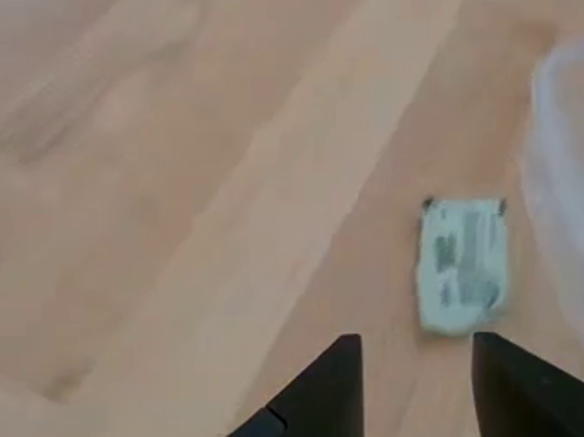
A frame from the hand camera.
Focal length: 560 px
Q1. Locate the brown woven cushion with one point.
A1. This image doesn't seem to have a brown woven cushion in it.

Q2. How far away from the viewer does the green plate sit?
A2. No green plate in view, so I can't say.

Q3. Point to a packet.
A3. (462, 265)

